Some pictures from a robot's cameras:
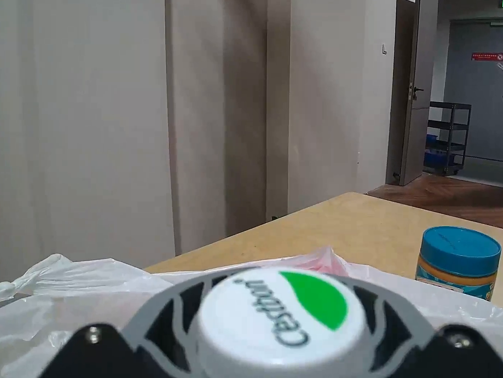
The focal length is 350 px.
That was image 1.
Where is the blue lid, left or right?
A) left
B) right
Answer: B
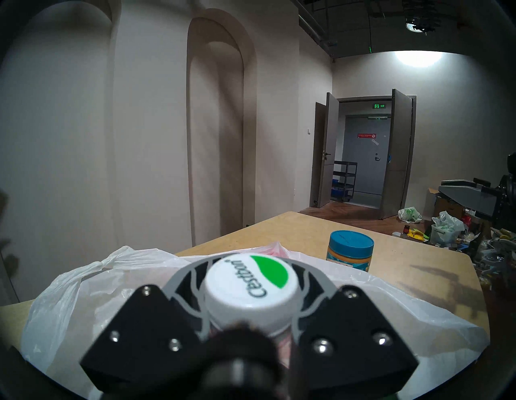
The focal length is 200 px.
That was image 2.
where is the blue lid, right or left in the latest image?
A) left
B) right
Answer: B
